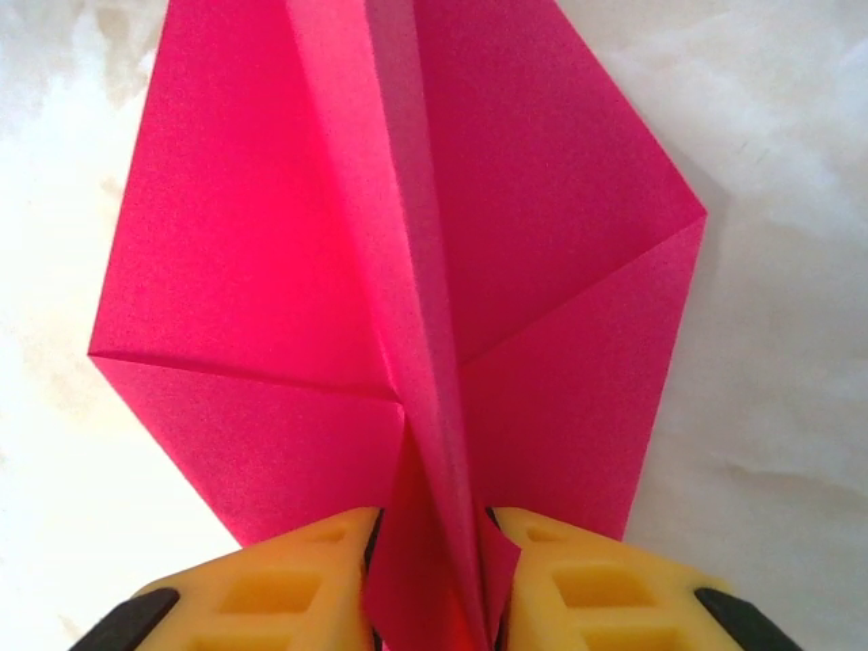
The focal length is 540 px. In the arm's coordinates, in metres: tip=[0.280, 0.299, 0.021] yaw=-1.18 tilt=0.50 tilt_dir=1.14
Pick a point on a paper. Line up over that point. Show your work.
Paper: pixel (441, 301)
Where the gripper would land: (437, 532)
Offset right in the image ≈ 0.001 m
Offset up in the image ≈ 0.041 m
Image right, in the arm's axes = (cos(yaw), sin(yaw)) = (cos(-1.18), sin(-1.18)) = (0.381, -0.925)
Image up, in the arm's axes = (-sin(yaw), cos(yaw)) = (0.925, 0.381)
Move = offset right * image right + offset up * image up = 0.001 * (0.381, -0.925) + 0.041 * (0.925, 0.381) = (0.038, 0.015) m
Target = tip + move = (0.280, 0.299) + (0.038, 0.015) = (0.318, 0.314) m
Length of the move = sqrt(0.038^2 + 0.015^2) = 0.041 m
Lined up already (within 0.02 m)? 0.041 >= 0.02, so no
